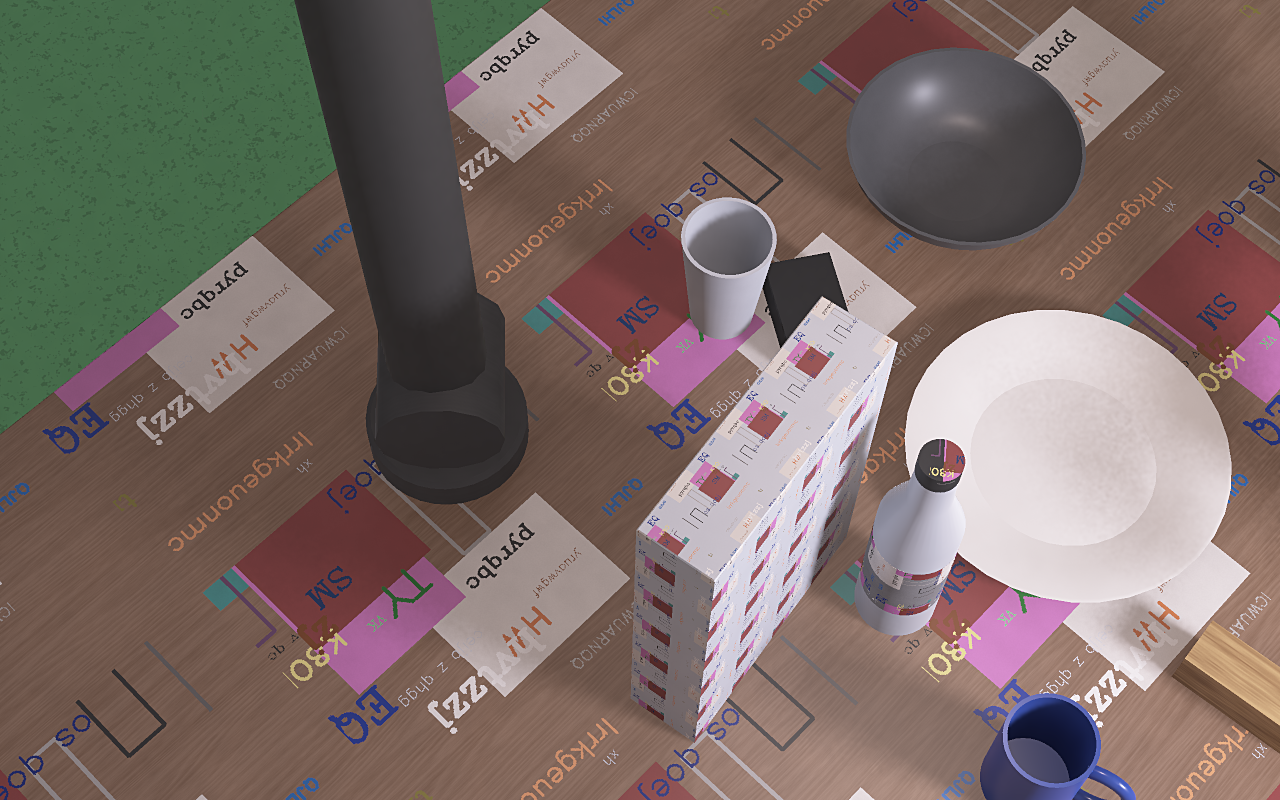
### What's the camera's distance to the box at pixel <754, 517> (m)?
1.17

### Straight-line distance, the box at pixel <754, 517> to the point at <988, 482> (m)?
0.39

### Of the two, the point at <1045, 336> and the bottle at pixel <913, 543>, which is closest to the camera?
bottle at pixel <913, 543>

